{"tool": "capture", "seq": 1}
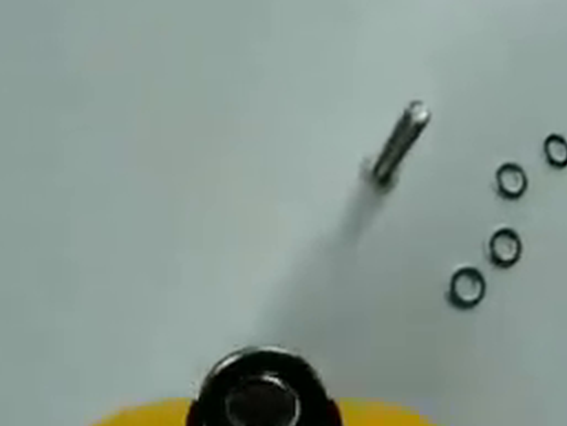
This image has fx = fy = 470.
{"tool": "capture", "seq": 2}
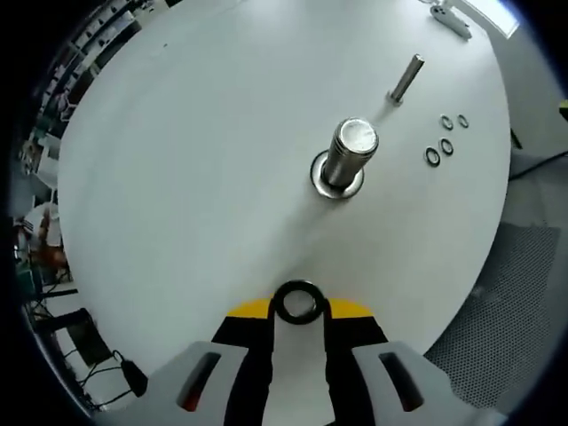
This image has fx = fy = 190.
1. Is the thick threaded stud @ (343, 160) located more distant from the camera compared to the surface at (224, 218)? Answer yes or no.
no
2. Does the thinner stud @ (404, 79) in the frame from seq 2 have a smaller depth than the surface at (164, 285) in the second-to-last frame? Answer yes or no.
yes
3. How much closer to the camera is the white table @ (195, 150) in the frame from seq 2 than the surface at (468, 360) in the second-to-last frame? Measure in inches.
1.8 in
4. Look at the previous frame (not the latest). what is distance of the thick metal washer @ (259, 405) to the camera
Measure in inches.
about 4.7 in
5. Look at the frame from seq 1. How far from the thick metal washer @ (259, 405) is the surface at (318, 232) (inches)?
about 3.8 in
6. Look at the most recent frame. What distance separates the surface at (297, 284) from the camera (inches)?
about 4.9 in
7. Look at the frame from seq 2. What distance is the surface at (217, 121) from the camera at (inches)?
about 5.7 in
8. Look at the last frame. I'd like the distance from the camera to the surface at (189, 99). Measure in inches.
about 5.9 in
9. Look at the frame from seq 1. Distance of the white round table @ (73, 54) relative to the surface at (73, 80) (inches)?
about 0.7 in
